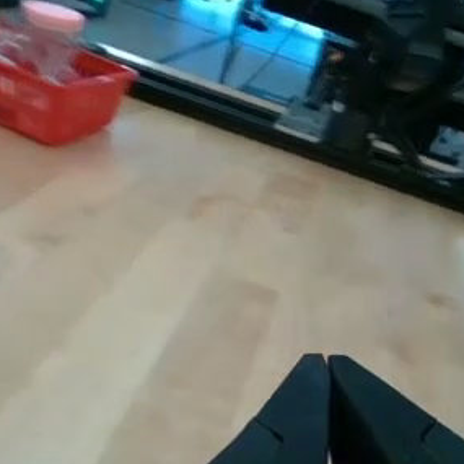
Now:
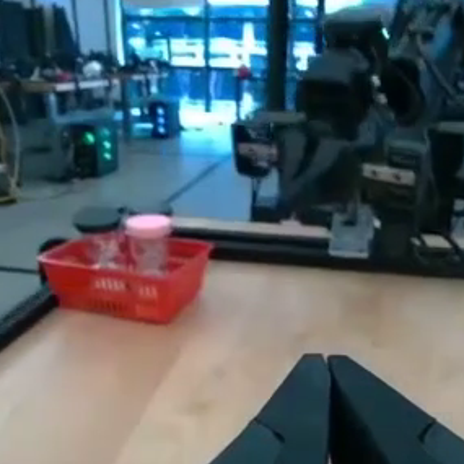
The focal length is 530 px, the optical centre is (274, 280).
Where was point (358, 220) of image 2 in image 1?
[322, 105]
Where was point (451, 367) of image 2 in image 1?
[363, 273]
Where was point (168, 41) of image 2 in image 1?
out of view
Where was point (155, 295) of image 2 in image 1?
[46, 107]
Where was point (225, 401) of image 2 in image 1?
[83, 241]
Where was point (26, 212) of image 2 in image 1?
out of view
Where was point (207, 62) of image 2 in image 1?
out of view
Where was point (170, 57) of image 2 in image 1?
out of view
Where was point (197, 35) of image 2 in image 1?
out of view
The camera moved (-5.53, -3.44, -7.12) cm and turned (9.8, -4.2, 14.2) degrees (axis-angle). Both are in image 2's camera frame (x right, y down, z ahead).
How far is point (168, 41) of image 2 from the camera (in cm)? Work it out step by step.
In image 1: out of view, so can't triangulate
Estimated depth ~ 469.2 cm
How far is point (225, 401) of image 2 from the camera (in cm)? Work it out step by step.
In image 1: (83, 241)
Lens distortion: small
Without the rotation = (83, 241) rotated by (-9.8, 4.2, -14.2) degrees = (131, 374)
Shift in x = 131 - 225 = -94 px
Pixels from centre = 131 - 274 = -143 px
Depth = (focal length * move right - pixels from centre * move ahead) / shift = (530 * (-5.53) - (-143) * (-7.12)) / (-94) = (-2930.9 - 1018.16) / (-94) = -3949.06 / (-94) = 42.0 cm
